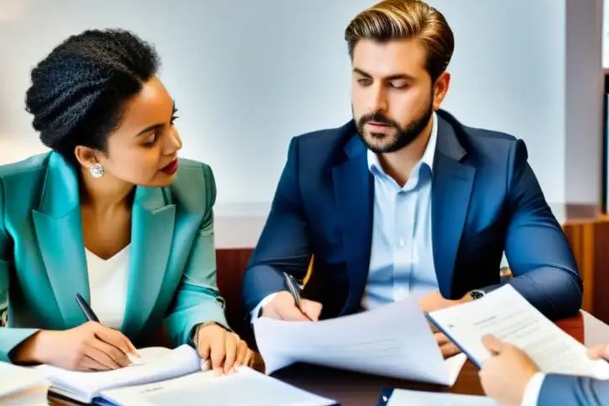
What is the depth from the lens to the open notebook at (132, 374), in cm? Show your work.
Opposite edges: (48, 388), (201, 362)
Real size parallel to the image plane ≈ 26.9 cm
Size in the image = √((201 - 48)² + (388 - 362)²) = 155 px
Focal length ≈ 900 px
Depth = focal length × real size / size in the image = 900 × 26.9 / 155 = 156.2 cm
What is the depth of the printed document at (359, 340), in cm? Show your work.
Opposite edges: (255, 343), (465, 356)
Real size parallel to the image plane ≈ 36.0 cm
Size in the image = √((465 - 255)² + (356 - 343)²) = 210 px
Depth = focal length × real size / size in the image = 900 × 36.0 / 210 = 154.3 cm
